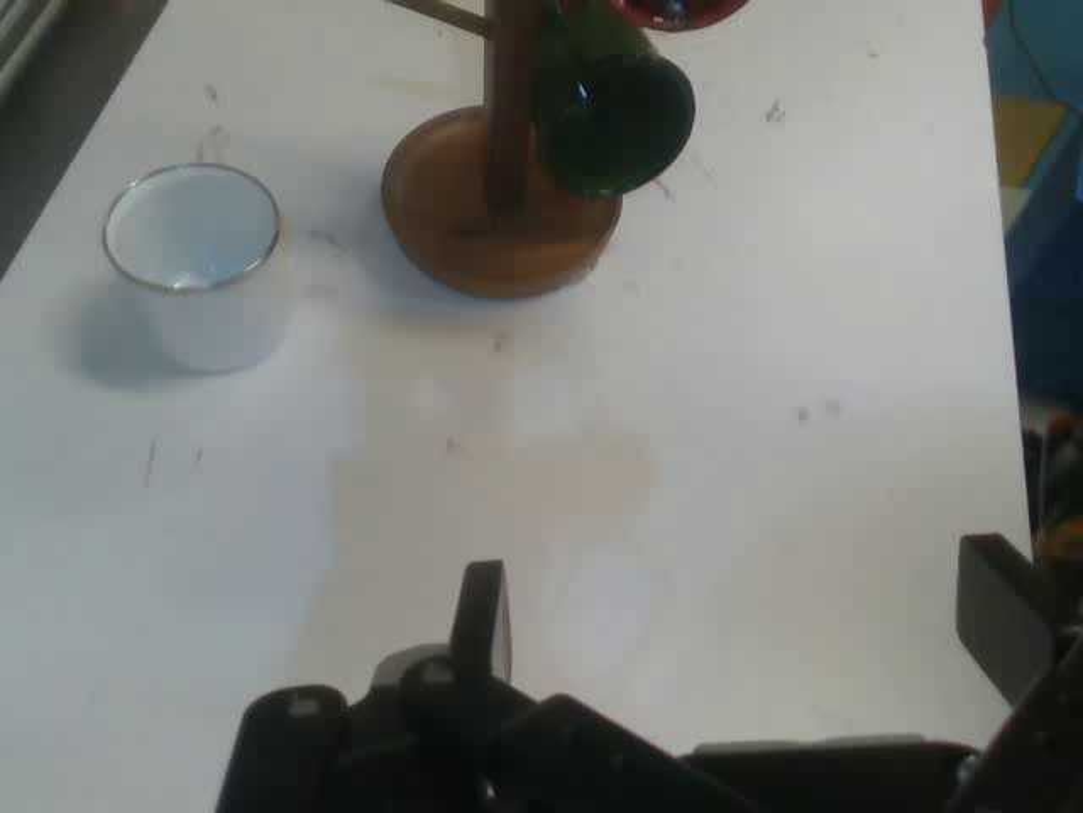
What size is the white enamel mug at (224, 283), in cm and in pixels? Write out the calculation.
Real span ≈ 11.2 cm
Endpoints: (157, 172), (267, 354)
Span in the image = √((267 − 157)² + (354 − 172)²) = 213 px
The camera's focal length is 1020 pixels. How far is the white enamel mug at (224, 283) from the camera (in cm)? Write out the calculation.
Distance = focal length × real span ÷ span in the image = 1020 × 11.2 ÷ 213 = 53.6 cm
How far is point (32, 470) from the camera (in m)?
0.538
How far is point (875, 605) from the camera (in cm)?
53.0
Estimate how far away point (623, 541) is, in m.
0.538
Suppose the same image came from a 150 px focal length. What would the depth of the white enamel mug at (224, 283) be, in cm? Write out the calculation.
Distance = focal length × real span ÷ span in the image = 150 × 11.2 ÷ 213 = 7.9 cm
